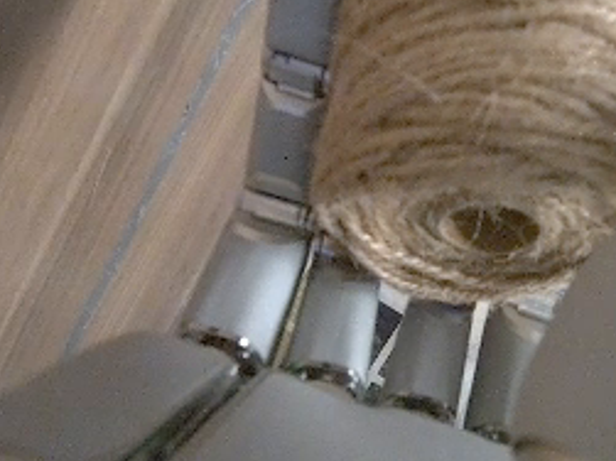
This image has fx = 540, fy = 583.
What's the depth to the surface at x=114, y=243? Roughly is fine. Use a full sentence.
Measured from the camera, the surface at x=114, y=243 is 38 centimetres away.
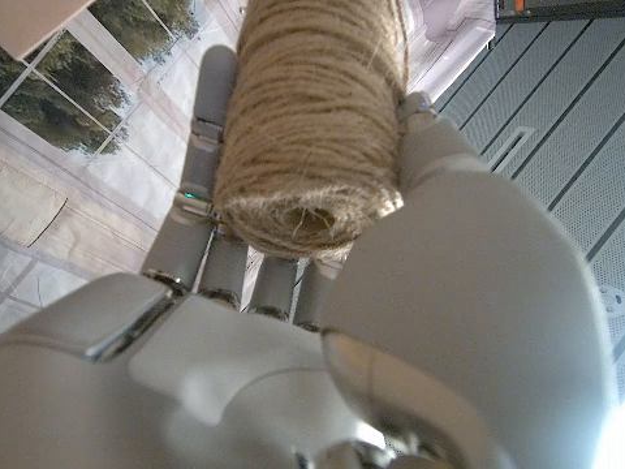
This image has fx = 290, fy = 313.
What's the depth to the spool near x=315, y=119? Roughly is fine. Use a full sentence.
Measured from the camera, the spool near x=315, y=119 is 9 centimetres away.
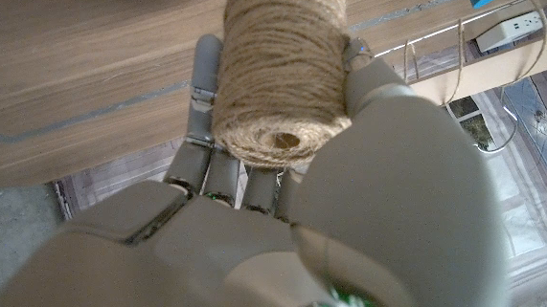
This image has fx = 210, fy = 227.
What's the depth to the spool near x=281, y=66? Roughly is fine. Use a full sentence.
Measured from the camera, the spool near x=281, y=66 is 9 centimetres away.
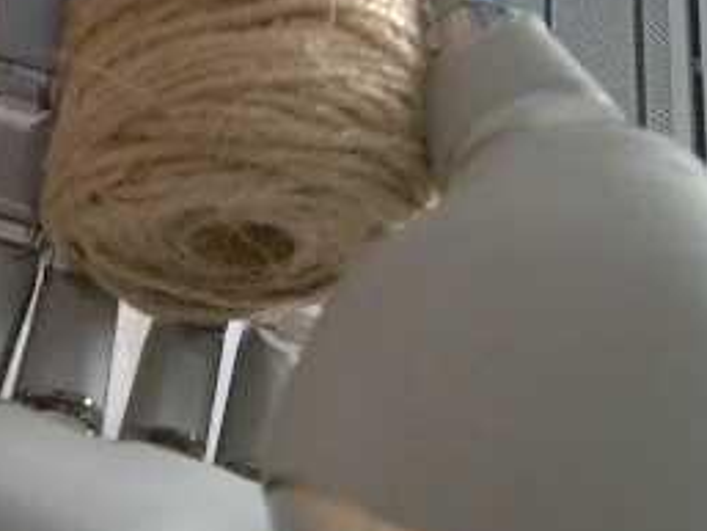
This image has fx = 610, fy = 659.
What's the depth to the tan spool near x=248, y=31? Roughly is fine. Use a full sentence.
Measured from the camera, the tan spool near x=248, y=31 is 9 centimetres away.
